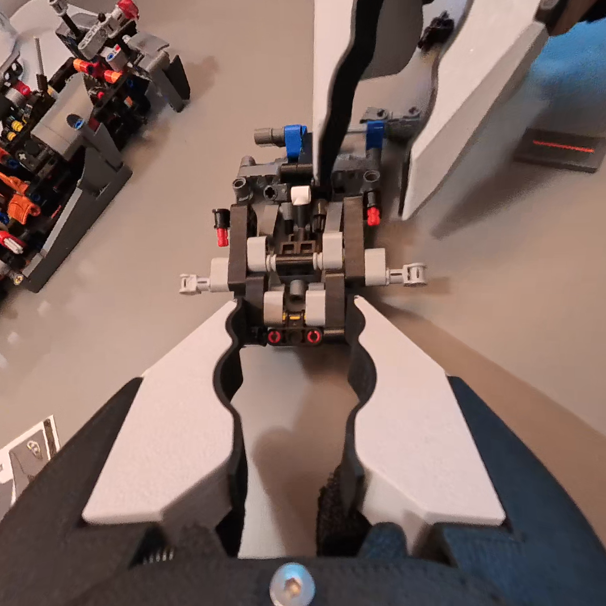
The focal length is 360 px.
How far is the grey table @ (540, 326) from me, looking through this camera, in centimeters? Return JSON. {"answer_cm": 14.3}
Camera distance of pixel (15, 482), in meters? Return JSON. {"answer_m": 0.177}
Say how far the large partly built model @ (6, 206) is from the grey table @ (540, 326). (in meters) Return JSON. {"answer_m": 0.318}
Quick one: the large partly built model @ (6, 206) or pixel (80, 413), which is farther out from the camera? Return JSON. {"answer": "large partly built model @ (6, 206)"}
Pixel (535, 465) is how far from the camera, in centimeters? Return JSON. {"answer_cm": 6.8}
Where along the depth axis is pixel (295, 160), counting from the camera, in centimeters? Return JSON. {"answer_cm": 19.1}
